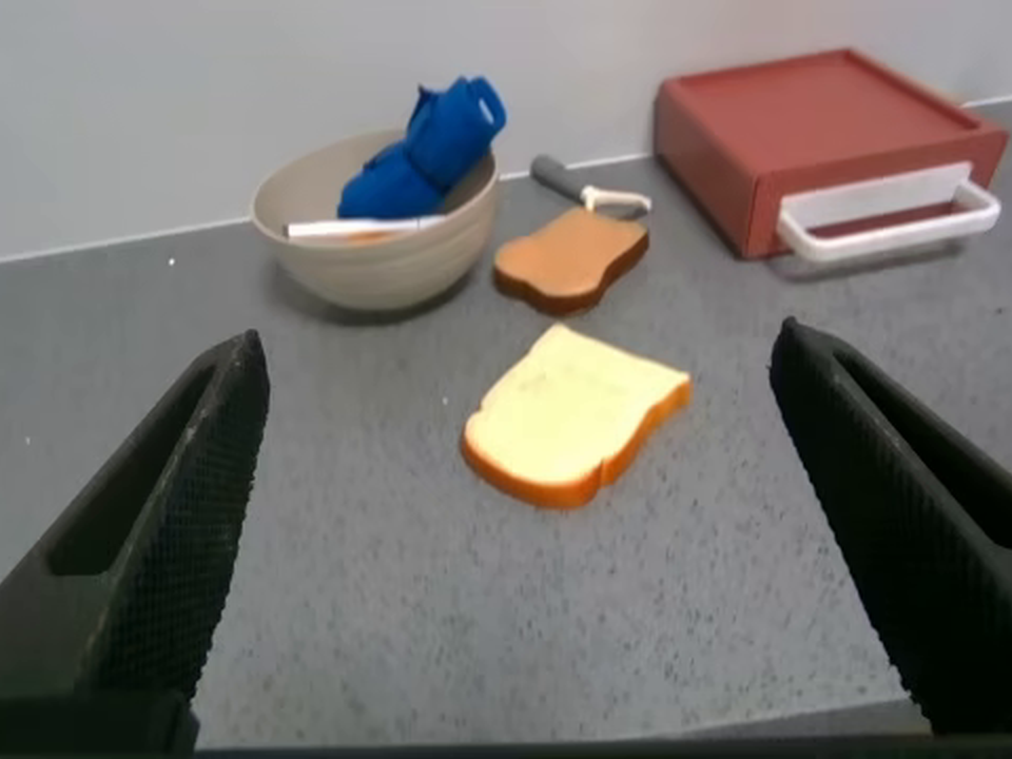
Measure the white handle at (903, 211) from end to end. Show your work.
Real size ≈ 15.7 cm
Edges: (779, 234), (991, 195)
Size in pixels = √((991 - 779)² + (234 - 195)²) = 216 px
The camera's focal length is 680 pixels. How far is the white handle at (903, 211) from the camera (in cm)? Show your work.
Distance = focal length · real size / size in pixels = 680 · 15.7 / 216 = 49.4 cm
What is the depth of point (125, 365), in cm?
56.3
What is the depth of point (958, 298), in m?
0.494
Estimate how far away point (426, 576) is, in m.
0.381
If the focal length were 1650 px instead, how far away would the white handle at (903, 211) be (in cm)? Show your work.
Distance = focal length · real size / size in pixels = 1650 · 15.7 / 216 = 119.9 cm
